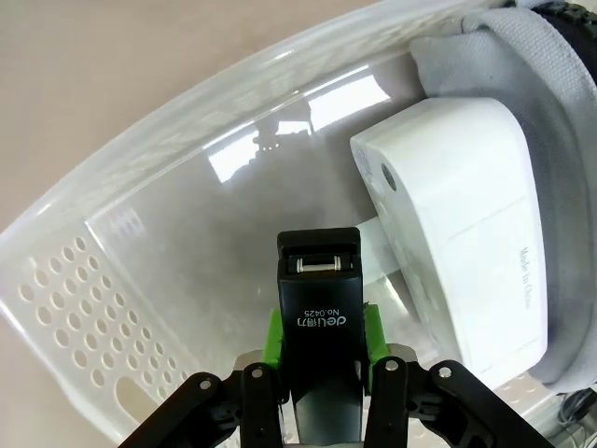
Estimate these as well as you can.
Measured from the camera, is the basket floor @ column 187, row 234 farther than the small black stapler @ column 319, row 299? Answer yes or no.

Yes

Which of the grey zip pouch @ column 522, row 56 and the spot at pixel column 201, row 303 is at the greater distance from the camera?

spot at pixel column 201, row 303

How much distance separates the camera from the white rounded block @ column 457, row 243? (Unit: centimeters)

10.1

